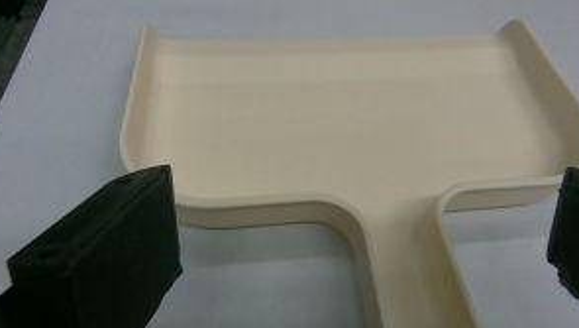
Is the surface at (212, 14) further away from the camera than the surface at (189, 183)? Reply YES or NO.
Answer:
YES
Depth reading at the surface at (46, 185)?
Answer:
It's about 0.156m away.
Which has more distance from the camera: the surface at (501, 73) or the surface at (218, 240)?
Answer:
My answer is the surface at (501, 73).
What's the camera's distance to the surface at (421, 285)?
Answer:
The depth is 0.133m.
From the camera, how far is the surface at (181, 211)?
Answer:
That's 0.140m.
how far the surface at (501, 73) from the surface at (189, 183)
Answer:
Looks like 0.151m.
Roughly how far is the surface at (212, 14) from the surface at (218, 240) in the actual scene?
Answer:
Just about 0.127m.
